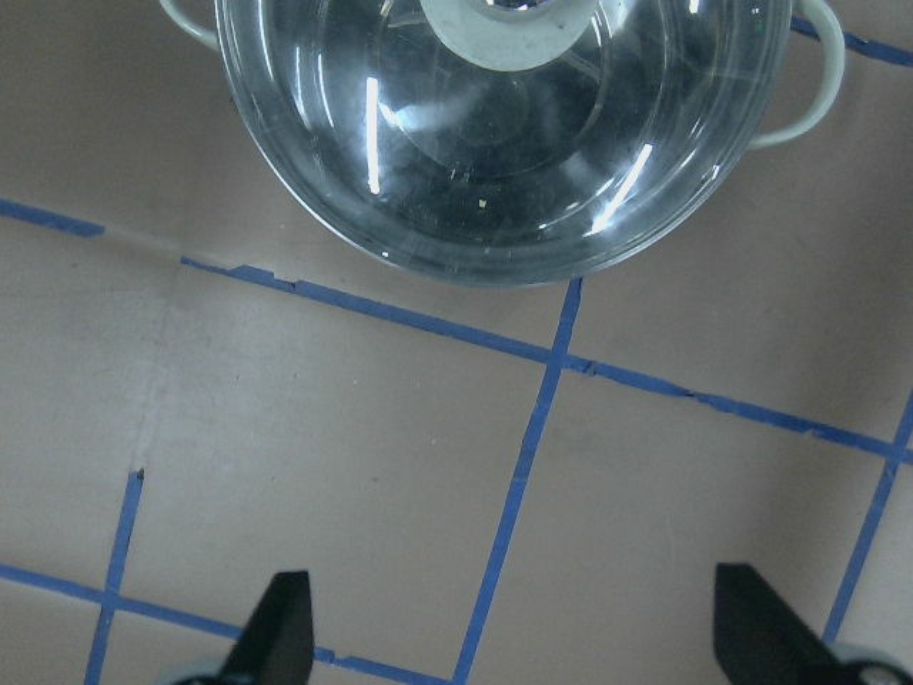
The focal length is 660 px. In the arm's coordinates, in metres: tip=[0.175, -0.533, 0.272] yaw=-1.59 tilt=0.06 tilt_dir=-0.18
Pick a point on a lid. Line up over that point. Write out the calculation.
Lid: pixel (467, 167)
Spot straight below the gripper: (475, 409)
Offset right in the image ≈ -0.004 m
Offset up in the image ≈ 0.146 m
Image right, in the arm's axes = (cos(yaw), sin(yaw)) = (cos(-1.59), sin(-1.59)) = (-0.019, -1.000)
Image up, in the arm's axes = (-sin(yaw), cos(yaw)) = (1.000, -0.019)
Move = offset right × image right + offset up × image up = -0.004 × (-0.019, -1.000) + 0.146 × (1.000, -0.019) = (0.146, 0.001) m
New position = tip + move = (0.175, -0.533) + (0.146, 0.001) = (0.321, -0.532) m
Distance to move = √(0.146² + 0.001²) = 0.146 m
Lined up before moving (within 0.02 m)? 0.146 ≥ 0.02, so no
